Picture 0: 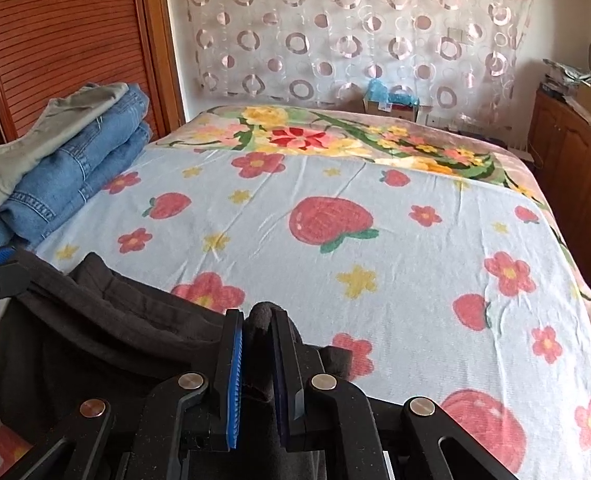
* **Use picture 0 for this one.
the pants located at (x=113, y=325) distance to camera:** 14.0 centimetres
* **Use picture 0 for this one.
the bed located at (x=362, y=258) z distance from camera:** 24.4 centimetres
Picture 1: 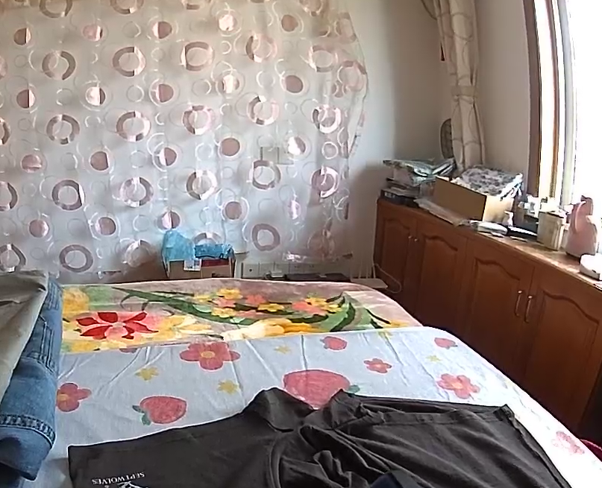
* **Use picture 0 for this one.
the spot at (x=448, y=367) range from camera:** 17.1 centimetres
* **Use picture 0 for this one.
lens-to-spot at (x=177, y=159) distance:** 38.0 centimetres
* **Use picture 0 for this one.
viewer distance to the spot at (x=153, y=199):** 31.0 centimetres
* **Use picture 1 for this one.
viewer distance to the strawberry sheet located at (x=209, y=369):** 46.0 centimetres
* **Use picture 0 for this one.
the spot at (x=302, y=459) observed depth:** 12.3 centimetres
